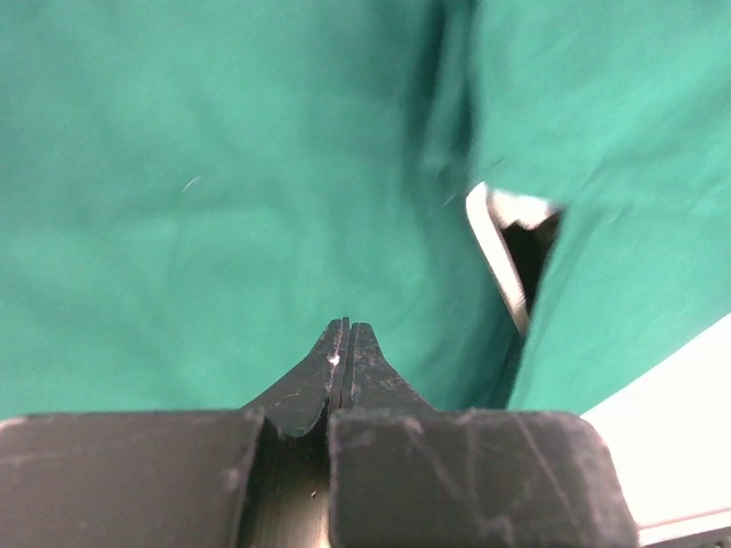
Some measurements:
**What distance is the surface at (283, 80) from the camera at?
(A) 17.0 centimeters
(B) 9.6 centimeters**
(A) 17.0 centimeters

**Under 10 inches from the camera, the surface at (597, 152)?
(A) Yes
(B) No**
(A) Yes

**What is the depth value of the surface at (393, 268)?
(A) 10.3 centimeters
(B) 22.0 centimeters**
(B) 22.0 centimeters

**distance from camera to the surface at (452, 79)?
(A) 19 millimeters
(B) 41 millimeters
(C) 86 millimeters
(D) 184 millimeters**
(D) 184 millimeters

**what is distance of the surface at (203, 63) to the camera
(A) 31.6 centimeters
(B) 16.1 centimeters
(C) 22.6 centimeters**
(B) 16.1 centimeters

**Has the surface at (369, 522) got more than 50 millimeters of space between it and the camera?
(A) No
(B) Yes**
(A) No

